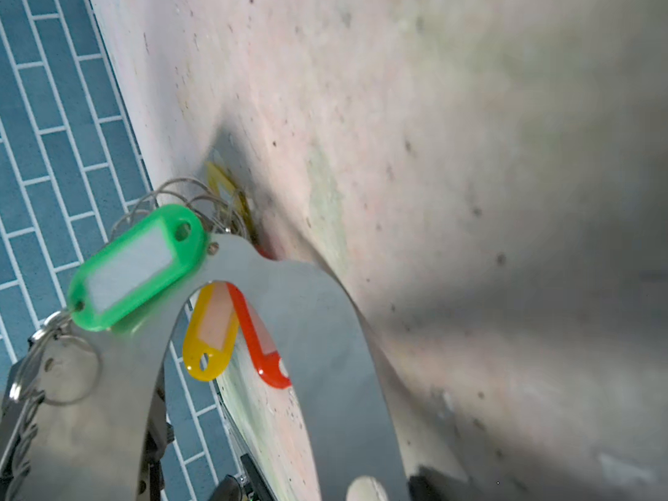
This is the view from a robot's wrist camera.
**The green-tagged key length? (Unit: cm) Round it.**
5

